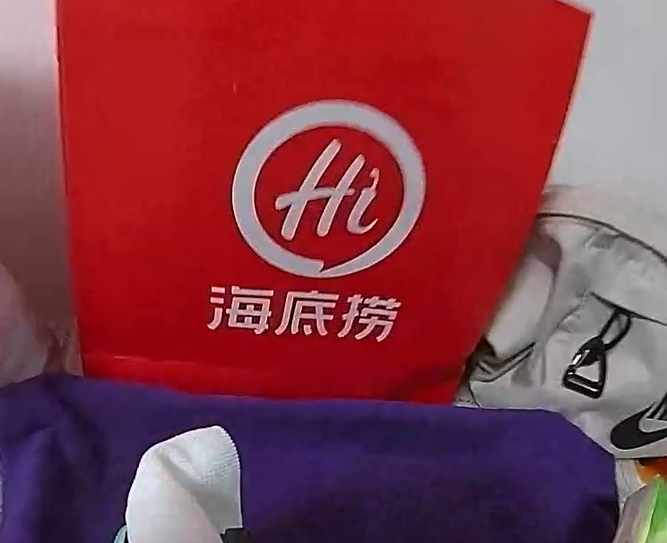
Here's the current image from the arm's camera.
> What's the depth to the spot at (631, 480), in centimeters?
38.2 centimeters.
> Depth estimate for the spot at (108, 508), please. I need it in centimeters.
23.8 centimeters.
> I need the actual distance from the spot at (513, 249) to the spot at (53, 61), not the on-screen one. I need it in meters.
0.267 meters.
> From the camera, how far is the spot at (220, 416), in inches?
11.0 inches.
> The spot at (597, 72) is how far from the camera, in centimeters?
37.8 centimeters.
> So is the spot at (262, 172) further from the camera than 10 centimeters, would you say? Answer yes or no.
Yes.
